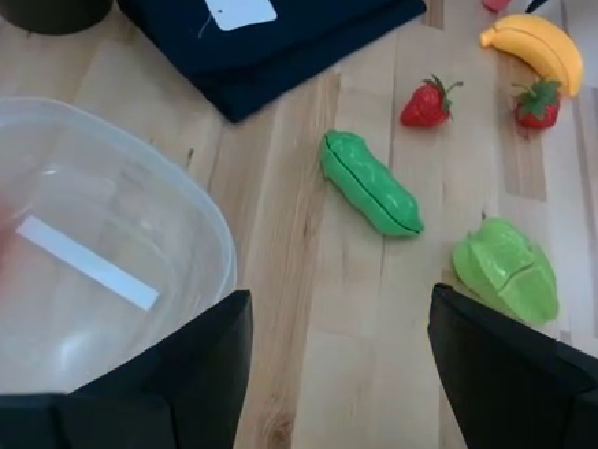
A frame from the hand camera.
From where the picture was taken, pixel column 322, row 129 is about 12.9 in away.
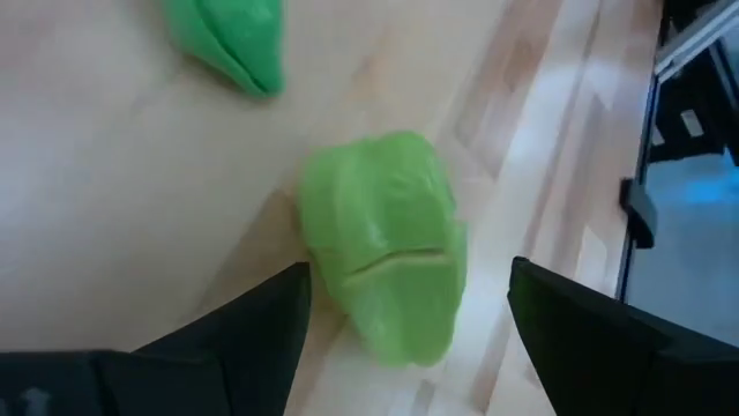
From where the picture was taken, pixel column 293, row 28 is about 5.2 in away.
